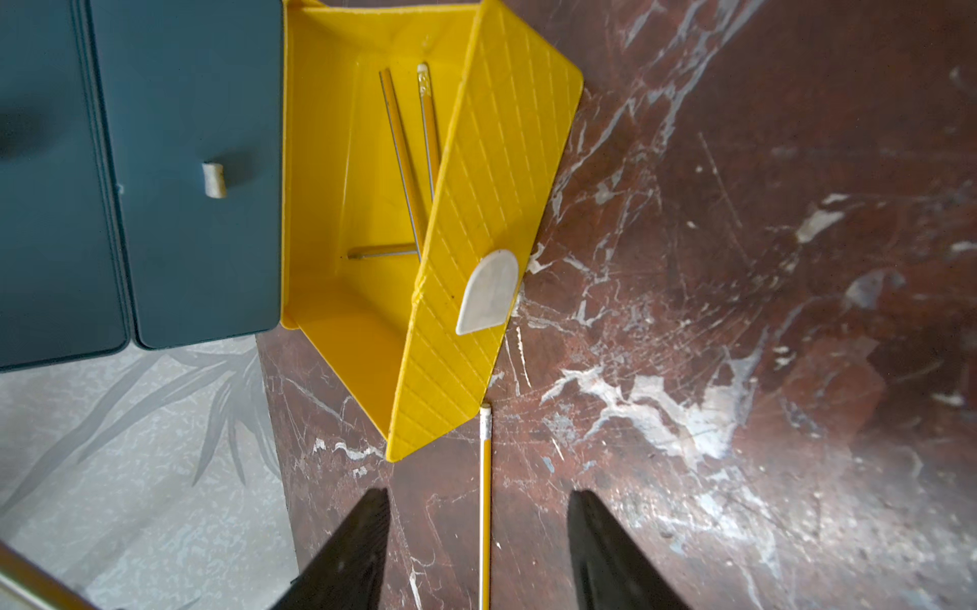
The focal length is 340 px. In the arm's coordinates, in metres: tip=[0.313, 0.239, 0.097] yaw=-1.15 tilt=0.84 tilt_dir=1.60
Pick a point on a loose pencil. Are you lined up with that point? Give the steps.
Loose pencil: at (484, 501)
Where the gripper would land if it went straight down: (620, 401)
Offset right in the image ≈ -0.078 m
Offset up in the image ≈ -0.088 m
Image right, in the arm's axes = (cos(yaw), sin(yaw)) = (cos(-1.15), sin(-1.15)) = (0.408, -0.913)
Image up, in the arm's axes = (-sin(yaw), cos(yaw)) = (0.913, 0.408)
Move = offset right * image right + offset up * image up = -0.078 * (0.408, -0.913) + (-0.088) * (0.913, 0.408) = (-0.112, 0.035) m
New position = tip + move = (0.313, 0.239) + (-0.112, 0.035) = (0.201, 0.274) m
Distance to move = sqrt((-0.112)^2 + 0.035^2) = 0.117 m
Lined up (within 0.02 m)? 0.117 >= 0.02, so no
